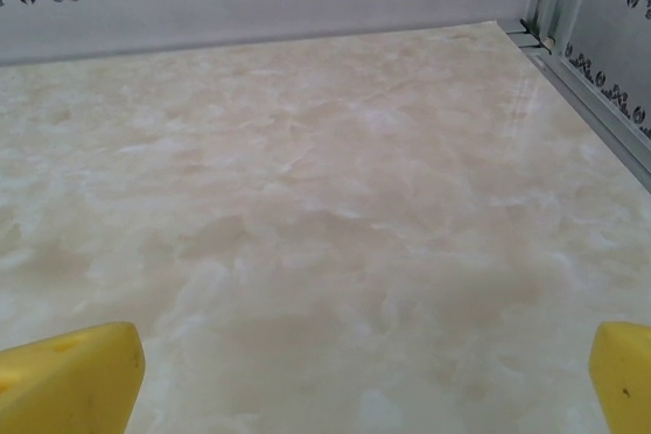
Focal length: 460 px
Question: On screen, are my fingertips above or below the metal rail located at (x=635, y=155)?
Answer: below

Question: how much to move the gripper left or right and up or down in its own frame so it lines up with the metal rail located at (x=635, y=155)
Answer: 18.0 cm to the right, then 5.0 cm down

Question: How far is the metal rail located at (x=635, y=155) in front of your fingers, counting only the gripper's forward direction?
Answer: 20.9 cm

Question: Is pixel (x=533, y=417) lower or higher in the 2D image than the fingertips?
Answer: lower

